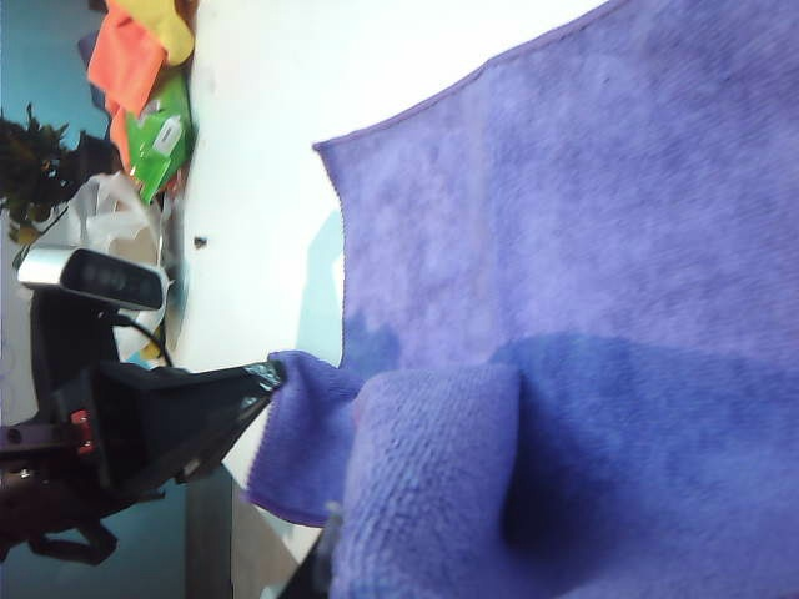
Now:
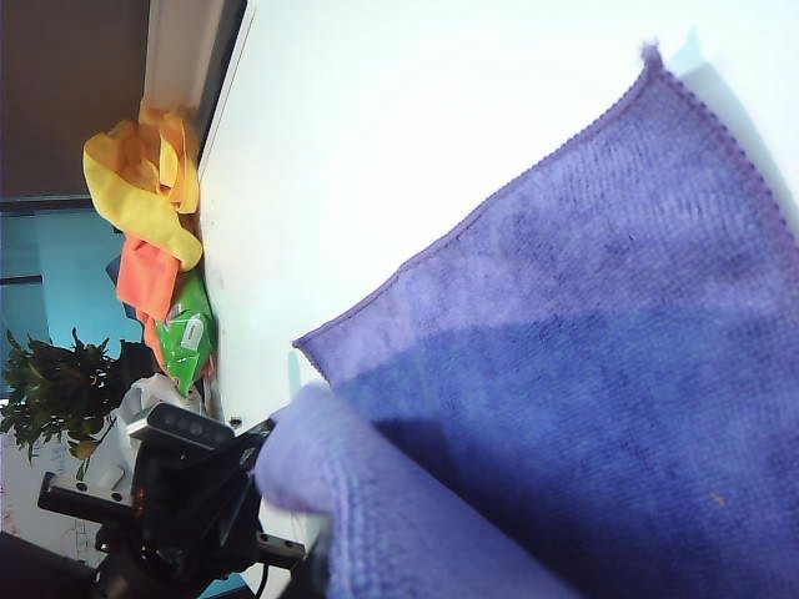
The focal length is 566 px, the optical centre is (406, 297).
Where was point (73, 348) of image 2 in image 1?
[26, 125]
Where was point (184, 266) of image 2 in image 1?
[170, 59]
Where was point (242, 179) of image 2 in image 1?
out of view
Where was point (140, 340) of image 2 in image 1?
[104, 134]
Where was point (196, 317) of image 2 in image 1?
[175, 119]
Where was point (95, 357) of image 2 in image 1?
[50, 141]
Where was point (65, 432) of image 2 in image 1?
[6, 213]
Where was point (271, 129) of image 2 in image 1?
out of view
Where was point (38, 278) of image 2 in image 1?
out of view
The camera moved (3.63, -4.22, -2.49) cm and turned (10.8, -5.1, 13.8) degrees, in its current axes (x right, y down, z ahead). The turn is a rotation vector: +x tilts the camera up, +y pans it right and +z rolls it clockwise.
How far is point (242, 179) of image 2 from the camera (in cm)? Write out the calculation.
Match in image 1: out of view, so can't triangulate
Depth by eye ≈ 54.7 cm
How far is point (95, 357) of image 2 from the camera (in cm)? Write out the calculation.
Match in image 1: (50, 141)
Lens distortion: small
With the camera's turn undone = (50, 141) rotated by (-10.8, 5.1, -13.8) degrees = (110, 332)
Parallax in y = 332 - 357 = -25 px
Pixels from centre = 332 - 297 = 35 px
Depth = (focal length · move down - pixels from centre · move ahead) / parallax = (566 · (-4.22) - 35 · (-2.49)) / (-25) = (-2388.52 - (-87.15)) / (-25) = -2301.37 / (-25) = 92.1 cm
